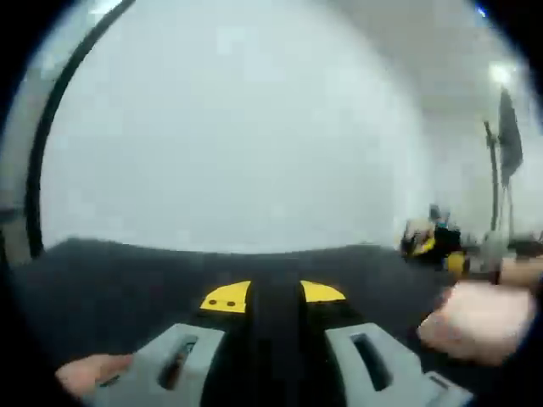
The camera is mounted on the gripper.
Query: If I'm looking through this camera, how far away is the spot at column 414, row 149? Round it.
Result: 44 inches.
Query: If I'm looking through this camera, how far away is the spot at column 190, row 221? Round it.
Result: 17 inches.
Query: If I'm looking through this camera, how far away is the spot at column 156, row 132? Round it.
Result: 15 inches.
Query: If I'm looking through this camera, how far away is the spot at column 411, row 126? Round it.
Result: 44 inches.
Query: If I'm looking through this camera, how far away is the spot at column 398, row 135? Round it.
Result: 38 inches.
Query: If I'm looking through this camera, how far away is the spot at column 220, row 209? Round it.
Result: 18 inches.
